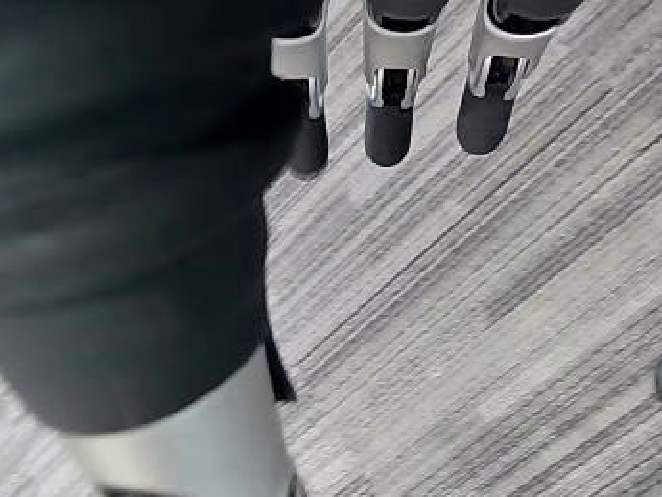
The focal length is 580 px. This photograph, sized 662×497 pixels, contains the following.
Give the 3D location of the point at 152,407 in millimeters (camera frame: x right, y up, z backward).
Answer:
(-20, -18, -68)

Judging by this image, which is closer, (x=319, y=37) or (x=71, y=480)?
(x=319, y=37)

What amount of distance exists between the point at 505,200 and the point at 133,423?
21.49 inches

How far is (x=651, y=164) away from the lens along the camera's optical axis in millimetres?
514

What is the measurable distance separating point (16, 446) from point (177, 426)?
107.5 centimetres

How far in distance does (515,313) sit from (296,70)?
19.10 inches

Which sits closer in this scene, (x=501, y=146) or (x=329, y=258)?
(x=501, y=146)

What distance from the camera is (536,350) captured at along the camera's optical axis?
0.57 metres

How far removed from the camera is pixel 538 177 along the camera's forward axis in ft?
1.83

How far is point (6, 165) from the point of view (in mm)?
49

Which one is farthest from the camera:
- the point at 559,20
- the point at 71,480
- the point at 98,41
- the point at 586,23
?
the point at 71,480

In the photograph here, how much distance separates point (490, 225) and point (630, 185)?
0.13m

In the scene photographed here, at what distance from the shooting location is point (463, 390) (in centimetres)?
60.2

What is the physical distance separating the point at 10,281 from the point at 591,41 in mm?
587

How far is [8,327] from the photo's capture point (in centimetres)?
6.0

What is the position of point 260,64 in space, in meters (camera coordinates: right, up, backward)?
(-0.007, 0.019, -0.059)

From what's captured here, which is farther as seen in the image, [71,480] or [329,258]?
[71,480]

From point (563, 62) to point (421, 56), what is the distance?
0.45 meters

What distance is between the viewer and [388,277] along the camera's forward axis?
635mm

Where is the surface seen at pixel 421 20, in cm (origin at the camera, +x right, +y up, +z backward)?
(2.3, 5.9, -14.5)

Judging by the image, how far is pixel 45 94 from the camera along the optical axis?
4.6 centimetres

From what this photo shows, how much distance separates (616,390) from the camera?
536mm

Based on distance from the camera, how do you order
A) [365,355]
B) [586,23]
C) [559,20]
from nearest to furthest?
[559,20]
[586,23]
[365,355]
